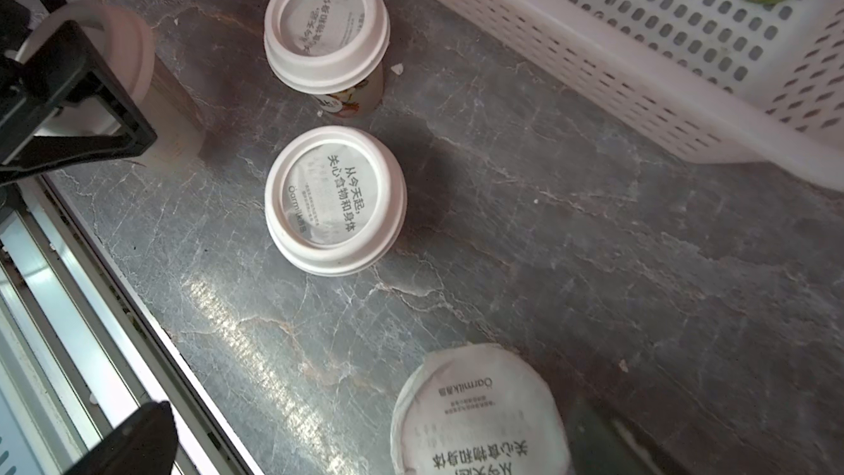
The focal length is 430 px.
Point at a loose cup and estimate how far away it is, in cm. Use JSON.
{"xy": [325, 30], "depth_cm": 24.6}
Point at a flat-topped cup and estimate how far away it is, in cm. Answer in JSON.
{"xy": [480, 447], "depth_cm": 18.0}
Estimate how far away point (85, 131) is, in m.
0.20
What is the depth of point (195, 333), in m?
0.28
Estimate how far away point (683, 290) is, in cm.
23.7
